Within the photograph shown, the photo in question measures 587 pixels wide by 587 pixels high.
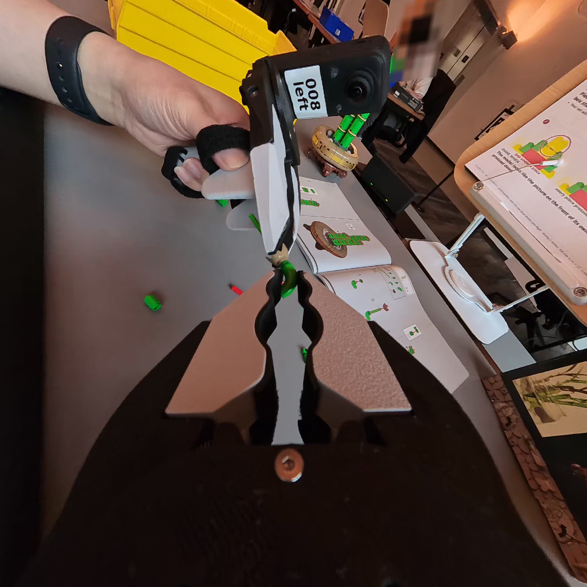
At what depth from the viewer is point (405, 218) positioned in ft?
1.84

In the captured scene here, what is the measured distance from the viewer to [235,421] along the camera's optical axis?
0.221 feet

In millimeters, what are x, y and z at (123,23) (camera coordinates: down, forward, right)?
(-324, 296, -204)

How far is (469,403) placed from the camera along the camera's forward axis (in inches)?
12.08

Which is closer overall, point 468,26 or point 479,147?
point 479,147

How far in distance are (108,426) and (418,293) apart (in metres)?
0.42

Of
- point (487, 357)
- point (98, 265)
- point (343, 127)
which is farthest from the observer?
point (343, 127)

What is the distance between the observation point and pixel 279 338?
8.90 inches

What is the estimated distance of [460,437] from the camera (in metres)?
0.06

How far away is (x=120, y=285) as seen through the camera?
0.608 feet

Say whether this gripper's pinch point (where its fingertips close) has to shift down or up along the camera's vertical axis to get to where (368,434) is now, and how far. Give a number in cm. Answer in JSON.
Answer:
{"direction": "down", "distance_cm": 4.8}

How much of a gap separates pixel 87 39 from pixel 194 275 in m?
0.18

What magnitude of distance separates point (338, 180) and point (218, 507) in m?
0.53

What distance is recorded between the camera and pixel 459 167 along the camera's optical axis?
0.41 m

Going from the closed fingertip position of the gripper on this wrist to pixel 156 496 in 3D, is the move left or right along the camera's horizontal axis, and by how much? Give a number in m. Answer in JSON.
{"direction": "left", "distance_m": 0.024}

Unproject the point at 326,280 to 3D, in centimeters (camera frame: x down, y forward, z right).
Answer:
(-1.6, 29.4, 3.9)

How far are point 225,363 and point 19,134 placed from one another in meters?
0.27

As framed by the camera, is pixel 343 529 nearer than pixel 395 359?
Yes

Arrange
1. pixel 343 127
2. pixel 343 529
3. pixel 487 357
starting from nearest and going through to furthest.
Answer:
pixel 343 529, pixel 487 357, pixel 343 127

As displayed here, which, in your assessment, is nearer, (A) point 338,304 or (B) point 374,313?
(A) point 338,304

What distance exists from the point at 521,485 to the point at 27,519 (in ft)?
1.37

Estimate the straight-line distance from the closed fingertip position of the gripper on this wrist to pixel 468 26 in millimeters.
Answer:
7860

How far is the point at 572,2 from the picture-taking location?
441.2 centimetres

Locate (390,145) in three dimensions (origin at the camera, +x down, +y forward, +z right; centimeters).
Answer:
(-243.8, 406.2, 160.6)

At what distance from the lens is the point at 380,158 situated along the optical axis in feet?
1.71

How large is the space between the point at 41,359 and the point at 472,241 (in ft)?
14.18

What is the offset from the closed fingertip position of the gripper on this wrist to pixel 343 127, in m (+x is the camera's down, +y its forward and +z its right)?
(-0.280, 0.281, 0.089)
